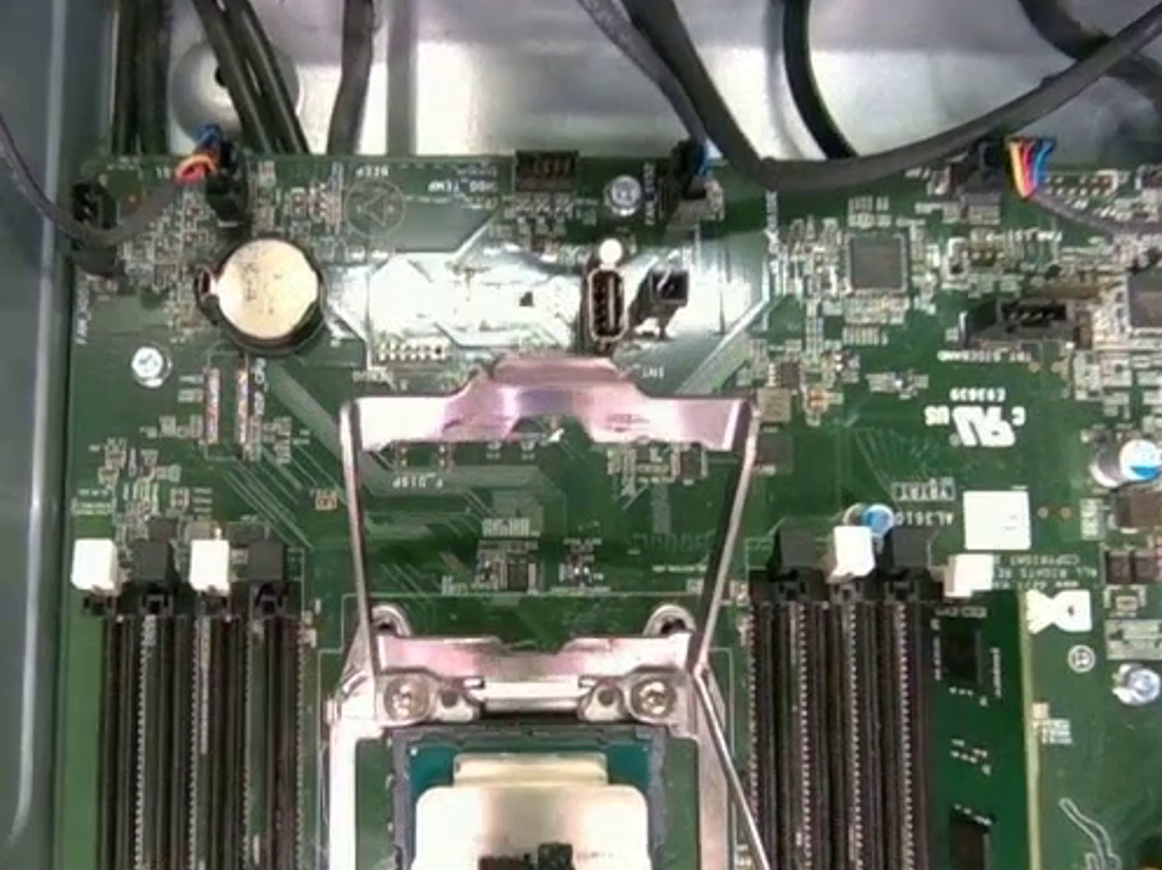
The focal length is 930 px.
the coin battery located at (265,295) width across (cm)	2
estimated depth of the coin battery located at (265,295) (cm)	18
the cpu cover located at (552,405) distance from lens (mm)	129
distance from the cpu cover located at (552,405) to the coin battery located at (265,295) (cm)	8
